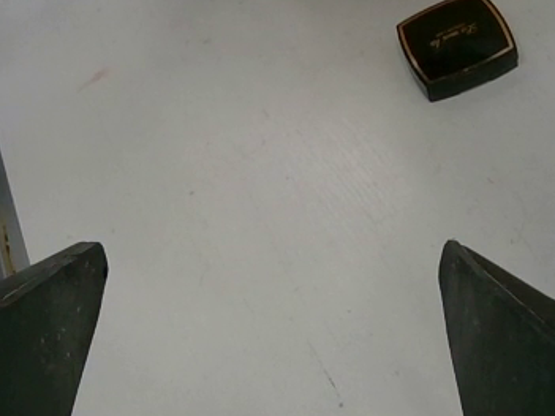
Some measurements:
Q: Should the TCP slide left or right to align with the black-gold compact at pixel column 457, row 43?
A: right
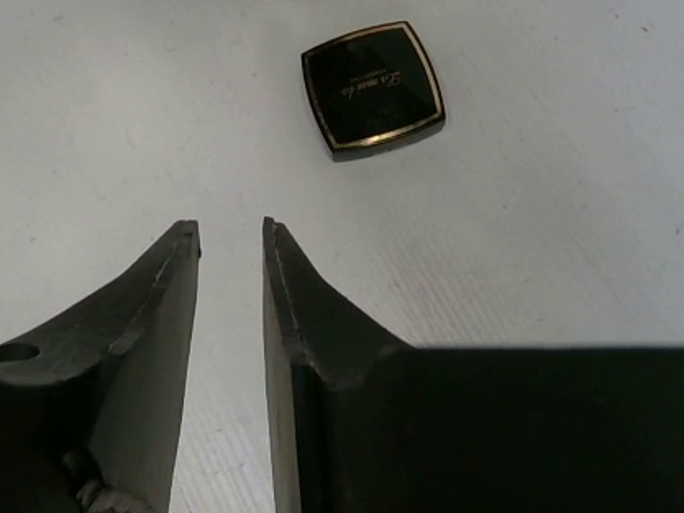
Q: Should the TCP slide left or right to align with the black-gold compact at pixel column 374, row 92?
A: right
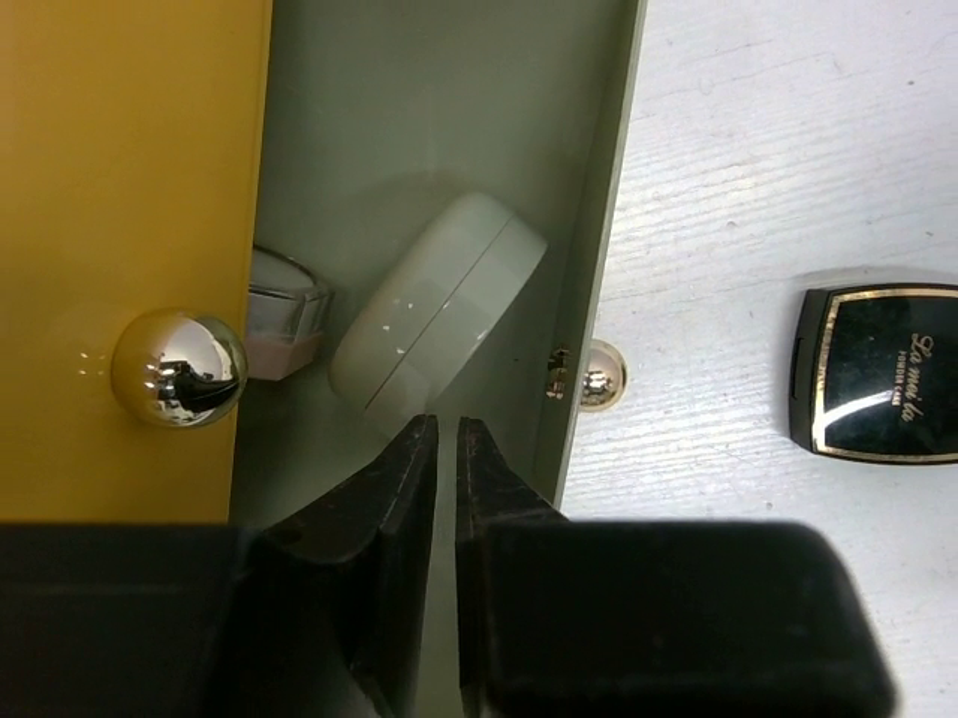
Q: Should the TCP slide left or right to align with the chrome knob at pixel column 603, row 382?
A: right
